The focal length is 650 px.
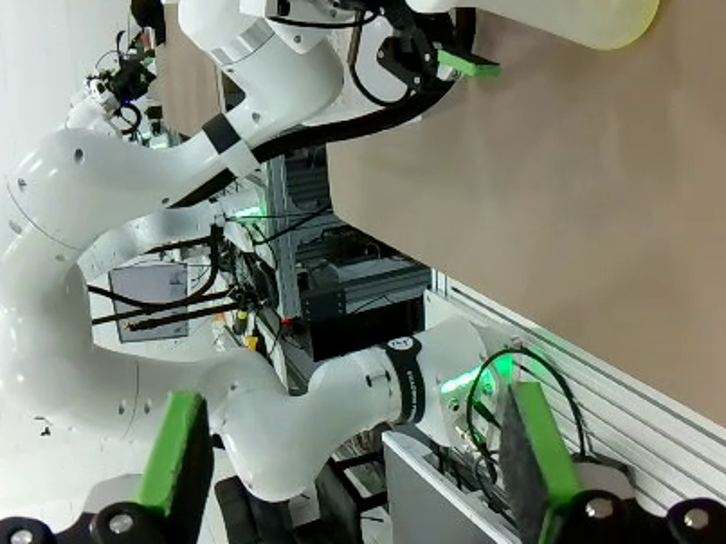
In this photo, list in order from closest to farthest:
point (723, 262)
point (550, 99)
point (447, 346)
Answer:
point (723, 262)
point (550, 99)
point (447, 346)

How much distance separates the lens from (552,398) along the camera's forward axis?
813mm

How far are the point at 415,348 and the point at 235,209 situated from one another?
114.3 cm

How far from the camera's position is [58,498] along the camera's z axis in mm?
3741

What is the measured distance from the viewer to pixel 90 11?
396.0 cm

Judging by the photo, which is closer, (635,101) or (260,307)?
(635,101)

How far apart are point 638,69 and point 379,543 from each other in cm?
230.8

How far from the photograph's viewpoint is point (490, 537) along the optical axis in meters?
0.89

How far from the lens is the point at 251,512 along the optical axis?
2.52m

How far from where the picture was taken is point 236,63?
0.56 metres

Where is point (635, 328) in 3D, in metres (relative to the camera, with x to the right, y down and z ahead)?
(0.213, 0.045, 0.482)

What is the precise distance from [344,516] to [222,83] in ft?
5.21

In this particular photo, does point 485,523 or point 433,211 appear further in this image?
point 485,523

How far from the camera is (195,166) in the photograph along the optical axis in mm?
610

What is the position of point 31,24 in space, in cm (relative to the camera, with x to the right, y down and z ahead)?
(-222.9, -167.0, 380.5)

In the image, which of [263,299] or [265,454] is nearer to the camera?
[265,454]

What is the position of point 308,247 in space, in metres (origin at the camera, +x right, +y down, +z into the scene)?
(-0.178, -0.080, 2.161)

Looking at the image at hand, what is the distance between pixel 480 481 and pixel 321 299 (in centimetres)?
112.8

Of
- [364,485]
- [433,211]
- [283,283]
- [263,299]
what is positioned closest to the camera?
[433,211]

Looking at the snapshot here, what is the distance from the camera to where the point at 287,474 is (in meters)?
0.75

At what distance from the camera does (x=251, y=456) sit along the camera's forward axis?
2.456 ft

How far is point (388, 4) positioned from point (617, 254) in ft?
0.85

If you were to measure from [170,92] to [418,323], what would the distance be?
1328 millimetres
